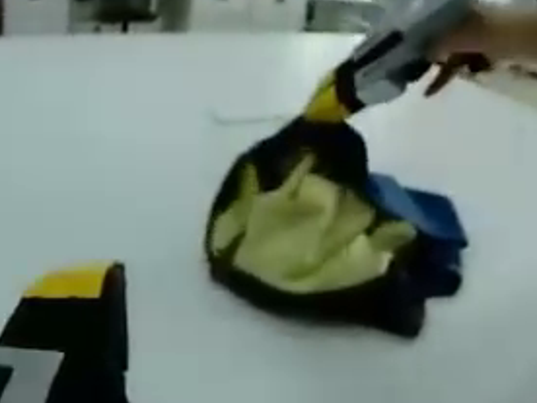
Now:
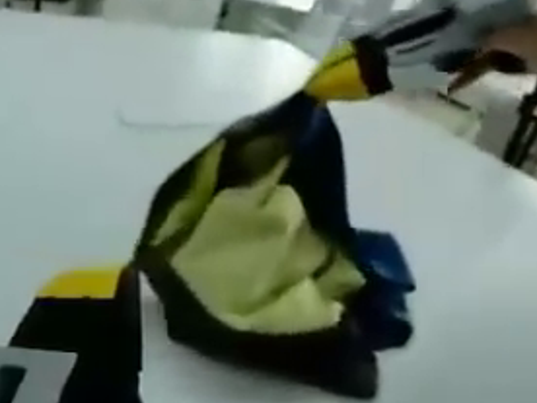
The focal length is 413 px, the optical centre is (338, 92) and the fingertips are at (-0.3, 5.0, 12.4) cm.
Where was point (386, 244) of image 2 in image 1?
[442, 205]
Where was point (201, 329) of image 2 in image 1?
[263, 295]
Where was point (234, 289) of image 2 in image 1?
[286, 261]
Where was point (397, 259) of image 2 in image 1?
[451, 219]
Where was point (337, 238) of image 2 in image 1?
[379, 209]
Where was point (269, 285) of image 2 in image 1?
[319, 251]
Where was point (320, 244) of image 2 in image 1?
[366, 208]
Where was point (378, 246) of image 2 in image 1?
[434, 207]
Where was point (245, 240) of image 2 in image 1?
[288, 225]
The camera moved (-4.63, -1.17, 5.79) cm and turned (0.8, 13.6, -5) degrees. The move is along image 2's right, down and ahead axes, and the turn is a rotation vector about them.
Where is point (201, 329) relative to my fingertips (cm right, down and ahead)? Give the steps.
Match in image 1: (263, 295)
Lens distortion: too large to triangulate
Depth ≈ 22.0 cm
Right of the camera ≈ -8.7 cm
Down from the camera ≈ 15.1 cm
Offset = (right, down, depth) - fingertips = (-8.7, 15.1, 22.0) - (-0.3, 5.0, 12.4) = (-8.4, 10.1, 9.6) cm
Would closing now pinch that exact spot? no
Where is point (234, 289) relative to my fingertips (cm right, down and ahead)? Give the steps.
Match in image 1: (286, 261)
Lens distortion: too large to triangulate
Depth ≈ 23.8 cm
Right of the camera ≈ -6.7 cm
Down from the camera ≈ 12.7 cm
Offset = (right, down, depth) - fingertips = (-6.7, 12.7, 23.8) - (-0.3, 5.0, 12.4) = (-6.4, 7.7, 11.4) cm
Would closing now pinch that exact spot? no
